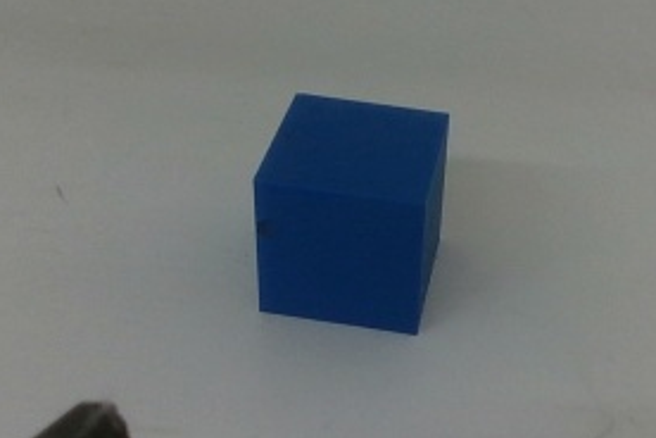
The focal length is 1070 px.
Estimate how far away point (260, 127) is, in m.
0.418
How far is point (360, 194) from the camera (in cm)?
29.7
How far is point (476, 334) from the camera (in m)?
0.326
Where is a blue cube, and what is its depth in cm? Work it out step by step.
Location: (345, 210)
Edges: (332, 321), (360, 104)
Span in the image = √((360 − 332)² + (321 − 104)²) = 219 px
True span ≈ 6.7 cm
Distance from the camera = focal length × true span ÷ span in the image = 1070 × 6.7 ÷ 219 = 32.7 cm
